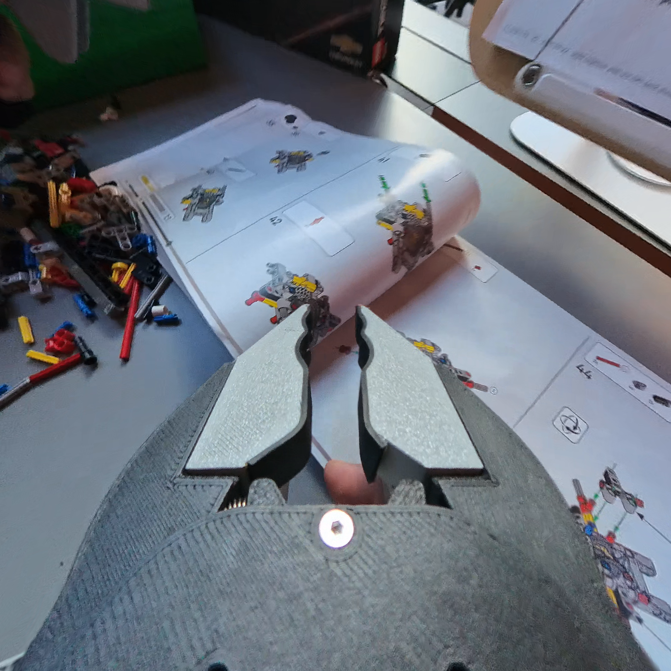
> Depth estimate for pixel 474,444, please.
It's roughly 6.9 cm from the lens.
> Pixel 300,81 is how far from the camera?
The camera is 32.6 cm from pixel 300,81.
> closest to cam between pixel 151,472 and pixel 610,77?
Pixel 151,472, it seems.
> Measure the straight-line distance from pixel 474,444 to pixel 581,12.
roughly 28.1 cm
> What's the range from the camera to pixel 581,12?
Maybe 17.7 cm.
